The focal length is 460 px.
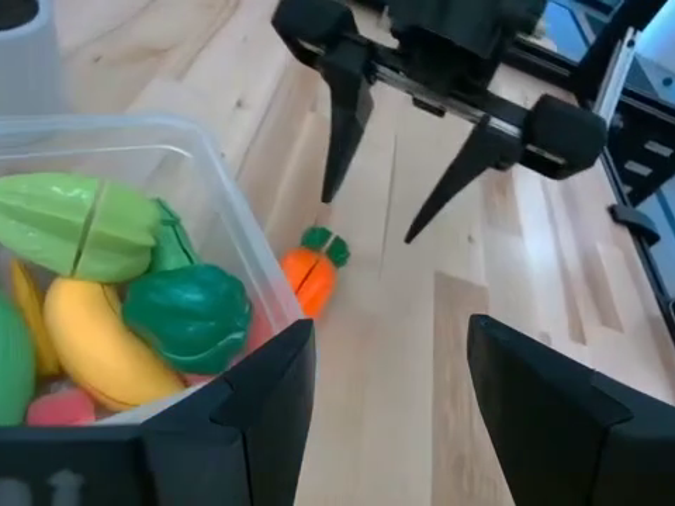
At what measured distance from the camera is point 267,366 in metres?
0.078

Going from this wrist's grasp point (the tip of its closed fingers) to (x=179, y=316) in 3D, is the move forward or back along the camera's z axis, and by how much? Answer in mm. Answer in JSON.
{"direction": "forward", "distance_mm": 86}

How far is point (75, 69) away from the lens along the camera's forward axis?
1.191 ft

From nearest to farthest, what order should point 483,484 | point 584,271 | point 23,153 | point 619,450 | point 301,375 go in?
point 619,450 < point 301,375 < point 23,153 < point 483,484 < point 584,271

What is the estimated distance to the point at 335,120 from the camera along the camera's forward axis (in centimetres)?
26.0

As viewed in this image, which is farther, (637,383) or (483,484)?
(637,383)

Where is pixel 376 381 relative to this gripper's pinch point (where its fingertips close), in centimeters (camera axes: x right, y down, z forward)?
(1.1, 5.8, 16.5)

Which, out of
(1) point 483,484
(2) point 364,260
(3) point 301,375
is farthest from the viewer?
(2) point 364,260

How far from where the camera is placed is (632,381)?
341 mm

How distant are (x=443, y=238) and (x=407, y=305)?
0.279ft

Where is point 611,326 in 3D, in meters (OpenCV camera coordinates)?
(0.229, 0.062, 0.373)

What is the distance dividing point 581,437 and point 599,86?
2.397 ft

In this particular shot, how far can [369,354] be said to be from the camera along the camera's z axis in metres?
0.284

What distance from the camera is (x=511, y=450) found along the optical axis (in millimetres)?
83

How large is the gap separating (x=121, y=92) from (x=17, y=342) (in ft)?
0.794

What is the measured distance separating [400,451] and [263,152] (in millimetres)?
246

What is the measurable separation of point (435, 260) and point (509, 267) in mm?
72

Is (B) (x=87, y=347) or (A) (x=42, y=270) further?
(A) (x=42, y=270)

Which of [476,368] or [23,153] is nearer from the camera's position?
[476,368]

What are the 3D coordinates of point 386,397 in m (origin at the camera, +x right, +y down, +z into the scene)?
(0.029, 0.086, 0.269)

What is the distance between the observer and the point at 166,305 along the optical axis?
19.7cm

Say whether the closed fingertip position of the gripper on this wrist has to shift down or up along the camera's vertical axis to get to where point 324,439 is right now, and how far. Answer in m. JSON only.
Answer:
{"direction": "down", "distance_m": 0.079}

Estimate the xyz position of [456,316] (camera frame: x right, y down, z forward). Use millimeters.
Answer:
(86, 46, 326)

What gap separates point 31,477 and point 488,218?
41.3 cm

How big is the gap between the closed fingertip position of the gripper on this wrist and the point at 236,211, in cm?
14.6

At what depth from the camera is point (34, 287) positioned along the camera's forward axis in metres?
0.236

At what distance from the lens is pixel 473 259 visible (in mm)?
371
